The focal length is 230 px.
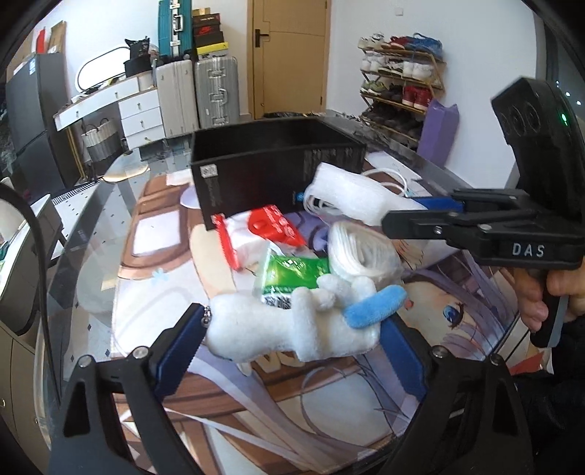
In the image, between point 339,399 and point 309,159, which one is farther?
point 309,159

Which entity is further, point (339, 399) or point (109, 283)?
point (109, 283)

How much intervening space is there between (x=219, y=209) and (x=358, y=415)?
0.658 ft

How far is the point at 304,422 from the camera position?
99 millimetres

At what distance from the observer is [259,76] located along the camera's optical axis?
1838 millimetres

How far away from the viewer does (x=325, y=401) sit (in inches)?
4.28

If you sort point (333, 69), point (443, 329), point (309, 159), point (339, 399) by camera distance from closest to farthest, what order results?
point (339, 399)
point (443, 329)
point (309, 159)
point (333, 69)

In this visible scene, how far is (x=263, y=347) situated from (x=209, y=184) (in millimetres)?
145

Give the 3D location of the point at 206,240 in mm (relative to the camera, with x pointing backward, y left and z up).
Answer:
(-205, 82, 2)

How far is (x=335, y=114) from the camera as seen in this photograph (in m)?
2.04

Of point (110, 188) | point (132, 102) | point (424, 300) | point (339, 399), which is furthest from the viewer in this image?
point (132, 102)

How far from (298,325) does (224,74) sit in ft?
6.22

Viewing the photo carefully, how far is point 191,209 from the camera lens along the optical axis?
0.24 meters

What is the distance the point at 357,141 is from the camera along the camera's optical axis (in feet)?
0.72

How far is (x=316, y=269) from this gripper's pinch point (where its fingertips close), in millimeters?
39

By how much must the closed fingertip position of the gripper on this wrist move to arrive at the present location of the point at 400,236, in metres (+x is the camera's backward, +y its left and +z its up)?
(-0.005, -0.072, 0.039)

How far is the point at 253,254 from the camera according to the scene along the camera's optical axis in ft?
0.58

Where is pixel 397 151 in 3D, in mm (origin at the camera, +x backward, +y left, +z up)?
(-426, -234, 201)

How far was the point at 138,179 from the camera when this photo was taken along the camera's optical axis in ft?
1.04

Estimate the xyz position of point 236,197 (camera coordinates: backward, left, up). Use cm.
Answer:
(-20.2, 5.1, 4.2)

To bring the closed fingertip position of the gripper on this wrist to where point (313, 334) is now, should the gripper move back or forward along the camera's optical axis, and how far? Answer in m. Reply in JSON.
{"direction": "back", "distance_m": 0.042}

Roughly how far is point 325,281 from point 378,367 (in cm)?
7.8

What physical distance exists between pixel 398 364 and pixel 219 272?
14.9 cm

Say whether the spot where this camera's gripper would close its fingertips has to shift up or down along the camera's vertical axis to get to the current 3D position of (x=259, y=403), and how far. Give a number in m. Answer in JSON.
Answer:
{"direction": "down", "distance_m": 0.060}

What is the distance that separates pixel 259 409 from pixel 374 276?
0.11m

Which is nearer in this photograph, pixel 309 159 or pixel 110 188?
pixel 309 159

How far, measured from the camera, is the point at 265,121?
0.27 meters
